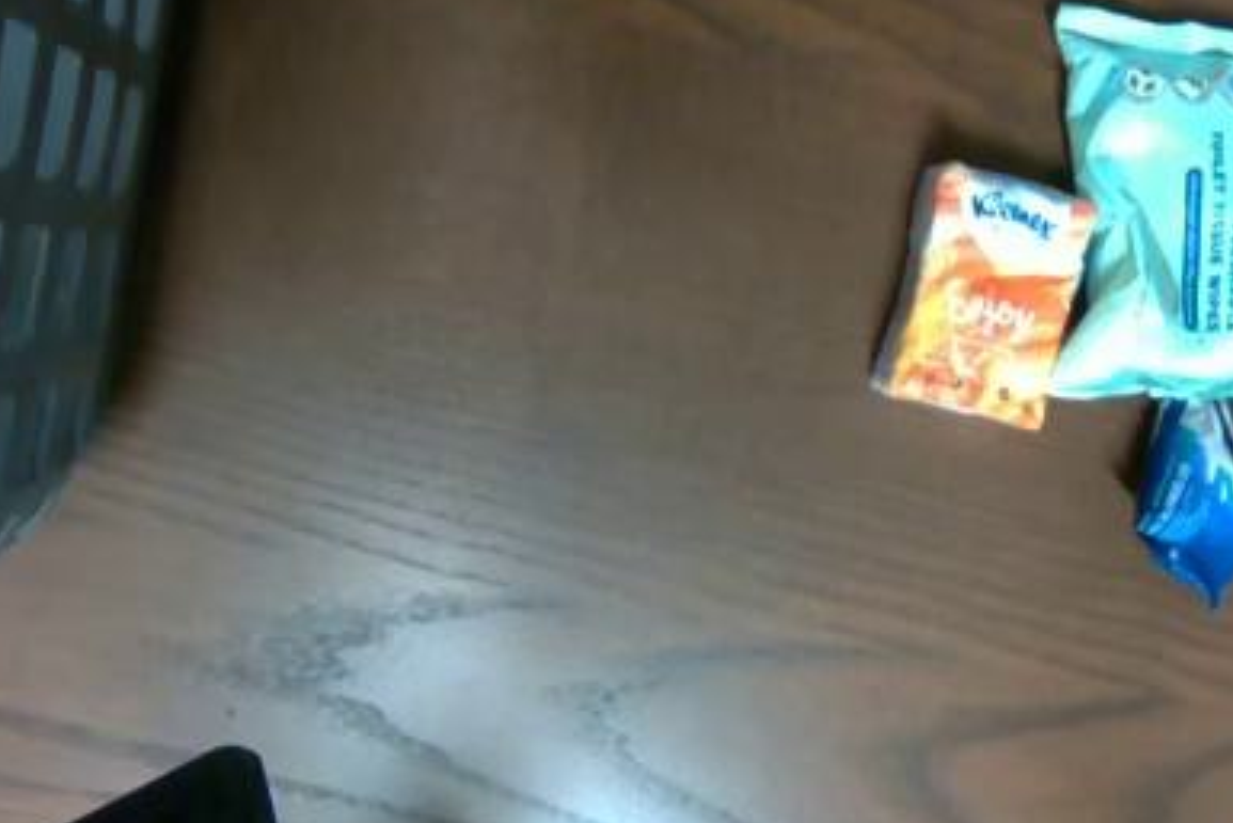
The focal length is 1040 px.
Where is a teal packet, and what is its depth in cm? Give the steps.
Location: (1183, 88)
Edges: (1173, 393), (1188, 22)
Span in the image = √((1188 - 1173)² + (393 - 22)²) = 371 px
True span ≈ 11.6 cm
Depth = focal length · true span / span in the image = 1040 · 11.6 / 371 = 32.5 cm
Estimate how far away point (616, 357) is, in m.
0.327
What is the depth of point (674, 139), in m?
0.321
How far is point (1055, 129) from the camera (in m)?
0.340
